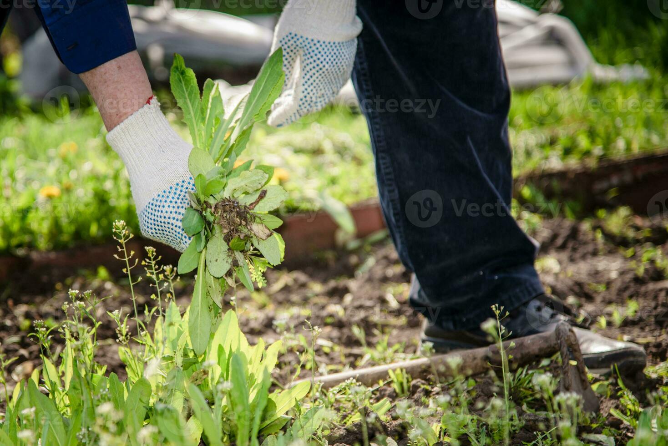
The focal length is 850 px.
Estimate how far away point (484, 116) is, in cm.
117.3
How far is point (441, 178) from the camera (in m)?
1.174
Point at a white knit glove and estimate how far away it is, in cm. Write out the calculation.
Location: (156, 173)
Edge pixels: (140, 108), (176, 249)
Apparent size = sqrt((176 - 140)^2 + (249 - 108)^2) = 146 px
True size: about 16.2 cm
Distance = focal length * true size / apparent size = 850 * 16.2 / 146 = 94.3 cm
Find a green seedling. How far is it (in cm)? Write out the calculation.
Location: (225, 193)
Edge pixels: (202, 353), (279, 48)
Apparent size = sqrt((279 - 202)^2 + (353 - 48)^2) = 315 px
True size: about 34.7 cm
Distance = focal length * true size / apparent size = 850 * 34.7 / 315 = 93.6 cm
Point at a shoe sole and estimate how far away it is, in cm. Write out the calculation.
Location: (590, 360)
Edge pixels: (420, 342), (645, 364)
Apparent size = sqrt((645 - 420)^2 + (364 - 342)^2) = 226 px
True size: about 29.4 cm
Distance = focal length * true size / apparent size = 850 * 29.4 / 226 = 110.6 cm
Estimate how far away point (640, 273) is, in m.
1.424
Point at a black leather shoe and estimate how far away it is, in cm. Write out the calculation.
Location: (546, 322)
Edge pixels: (425, 322), (644, 350)
Apparent size = sqrt((644 - 425)^2 + (350 - 322)^2) = 221 px
True size: about 30.2 cm
Distance = focal length * true size / apparent size = 850 * 30.2 / 221 = 116.2 cm
